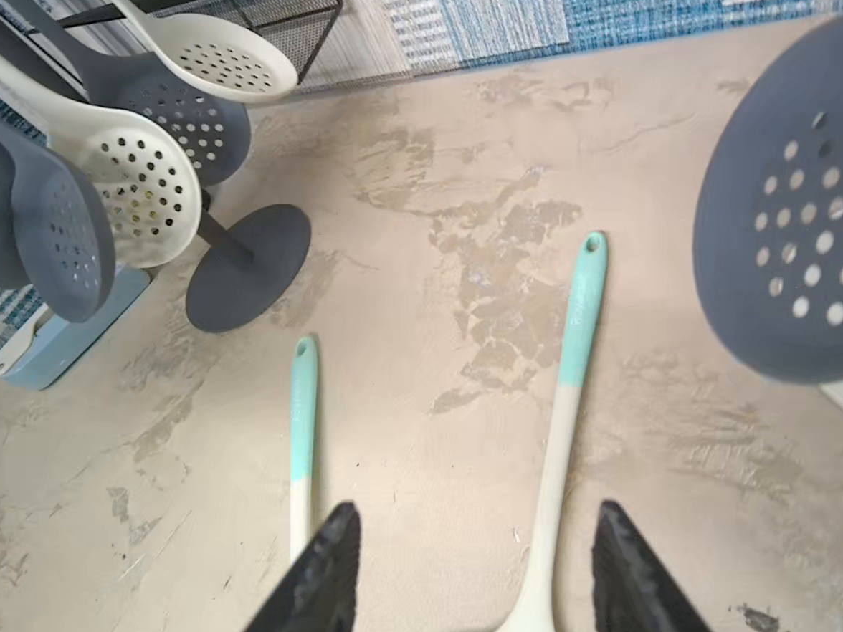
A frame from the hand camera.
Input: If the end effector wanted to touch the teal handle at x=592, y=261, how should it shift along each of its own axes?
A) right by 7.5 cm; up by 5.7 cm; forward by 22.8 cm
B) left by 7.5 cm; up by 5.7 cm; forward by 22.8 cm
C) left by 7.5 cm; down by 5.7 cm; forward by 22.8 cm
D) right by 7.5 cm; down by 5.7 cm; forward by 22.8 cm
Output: D
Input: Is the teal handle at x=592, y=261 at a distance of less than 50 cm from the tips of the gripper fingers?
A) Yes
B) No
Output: A
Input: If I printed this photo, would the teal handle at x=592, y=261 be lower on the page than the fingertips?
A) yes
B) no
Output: B
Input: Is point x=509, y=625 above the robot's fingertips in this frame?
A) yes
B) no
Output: B
